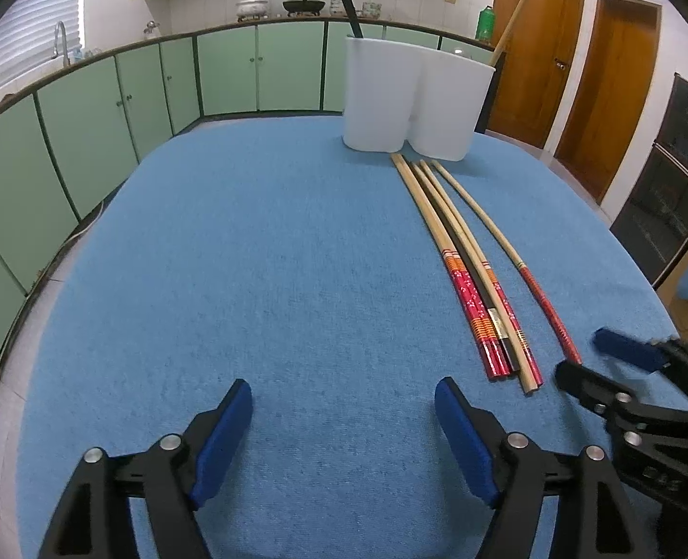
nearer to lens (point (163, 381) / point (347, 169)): point (163, 381)
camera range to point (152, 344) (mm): 128
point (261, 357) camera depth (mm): 131
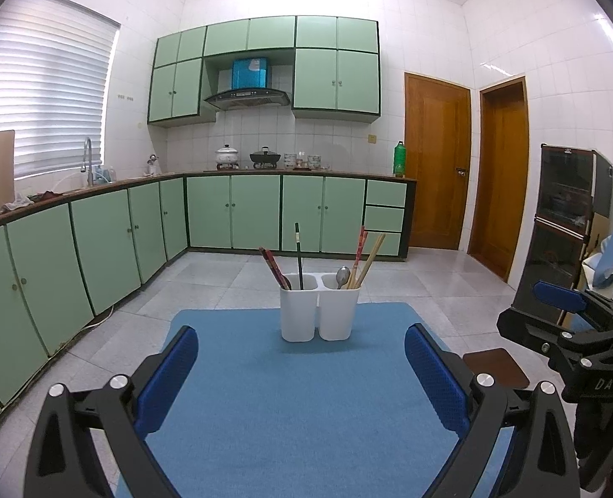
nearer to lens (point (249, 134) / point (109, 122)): point (109, 122)
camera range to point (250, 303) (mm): 1564
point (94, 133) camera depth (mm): 1387
